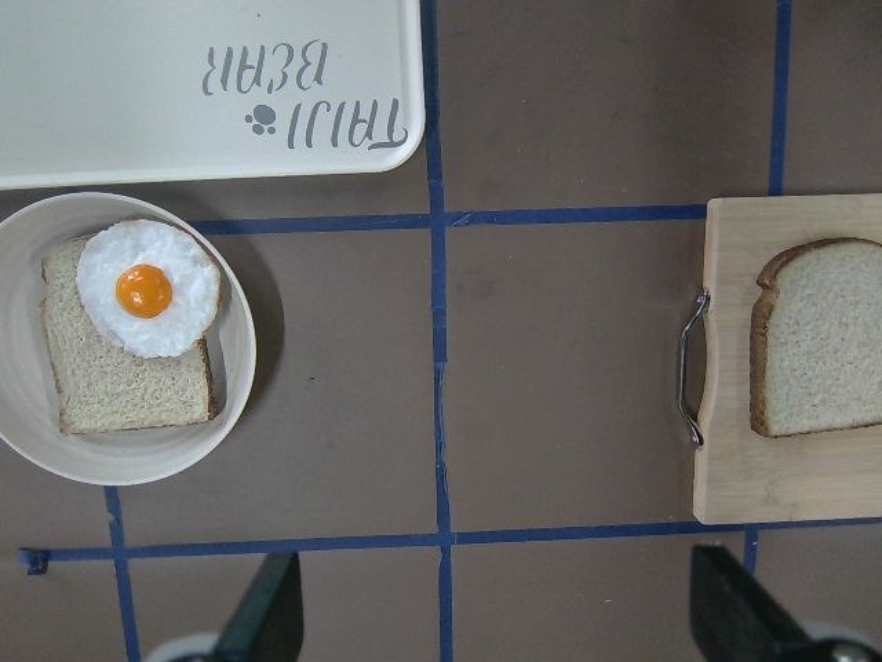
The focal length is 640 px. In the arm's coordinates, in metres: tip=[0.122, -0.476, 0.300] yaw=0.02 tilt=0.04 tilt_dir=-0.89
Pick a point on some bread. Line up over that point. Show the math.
Bread: pixel (822, 339)
Spot straight below the gripper: (451, 359)
Gap right in the image ≈ 0.259 m
Gap up in the image ≈ 0.012 m
Image right, in the arm's axes = (cos(yaw), sin(yaw)) = (cos(0.02), sin(0.02)) = (1.000, 0.020)
Image up, in the arm's axes = (-sin(yaw), cos(yaw)) = (-0.020, 1.000)
Move = gap right * image right + gap up * image up = 0.259 * (1.000, 0.020) + 0.012 * (-0.020, 1.000) = (0.259, 0.017) m
New position = tip + move = (0.122, -0.476) + (0.259, 0.017) = (0.381, -0.459) m
Length of the move = sqrt(0.259^2 + 0.017^2) = 0.260 m
Lined up before the move (within 0.02 m)? 0.260 >= 0.02, so no
